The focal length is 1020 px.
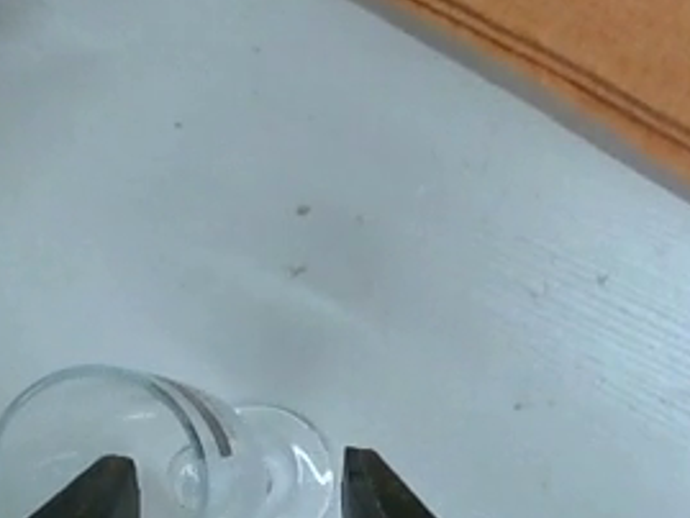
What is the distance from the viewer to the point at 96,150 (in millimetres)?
461

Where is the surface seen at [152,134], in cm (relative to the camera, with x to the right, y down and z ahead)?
(-8.8, -5.6, 46.0)

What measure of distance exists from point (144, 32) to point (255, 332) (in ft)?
0.493

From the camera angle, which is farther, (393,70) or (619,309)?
(393,70)

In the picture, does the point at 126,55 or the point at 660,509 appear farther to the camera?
the point at 126,55

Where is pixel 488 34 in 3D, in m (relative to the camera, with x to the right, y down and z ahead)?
(0.059, -0.093, 0.434)

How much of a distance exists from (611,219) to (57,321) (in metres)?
0.244

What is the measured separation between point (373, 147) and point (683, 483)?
190 mm

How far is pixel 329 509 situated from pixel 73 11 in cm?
25.8

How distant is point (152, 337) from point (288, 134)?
108 millimetres

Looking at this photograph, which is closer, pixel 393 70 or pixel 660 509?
pixel 660 509

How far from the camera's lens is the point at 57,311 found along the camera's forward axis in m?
0.446

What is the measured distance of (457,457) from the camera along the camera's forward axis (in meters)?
0.419

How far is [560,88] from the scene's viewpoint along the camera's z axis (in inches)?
16.97

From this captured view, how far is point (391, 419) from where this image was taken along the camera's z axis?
425 mm

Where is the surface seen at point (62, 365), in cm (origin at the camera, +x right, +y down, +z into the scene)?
(-12.5, 4.7, 44.1)

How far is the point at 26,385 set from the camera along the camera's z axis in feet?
1.442

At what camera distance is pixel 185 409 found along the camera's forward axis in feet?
0.728

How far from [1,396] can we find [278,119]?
0.175 metres

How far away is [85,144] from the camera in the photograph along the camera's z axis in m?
0.462

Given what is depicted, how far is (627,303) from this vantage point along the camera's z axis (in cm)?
42.8
